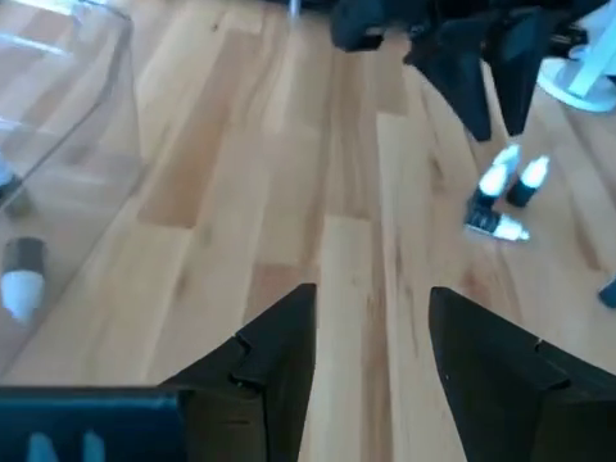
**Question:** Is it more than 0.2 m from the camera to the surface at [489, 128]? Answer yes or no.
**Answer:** Yes.

